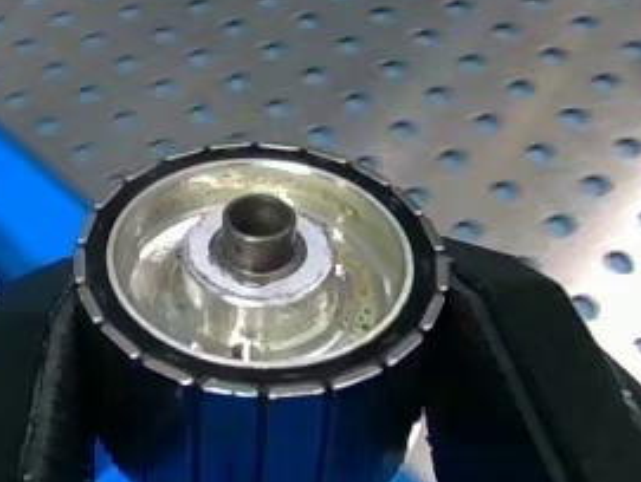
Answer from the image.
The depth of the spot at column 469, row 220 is 230 millimeters.
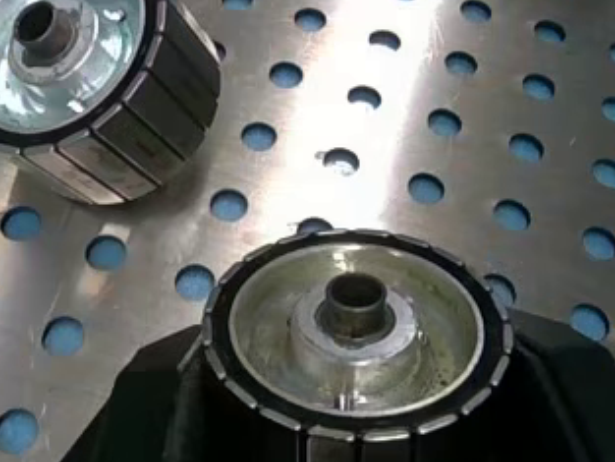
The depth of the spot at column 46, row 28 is 114 millimeters.
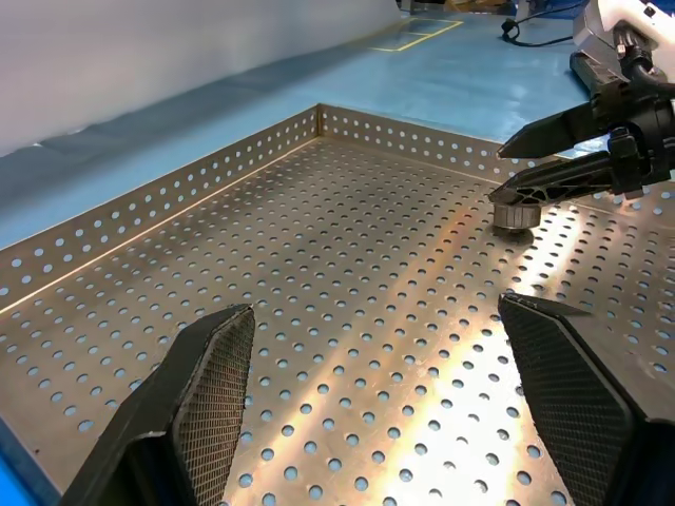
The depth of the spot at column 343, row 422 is 207 millimeters.
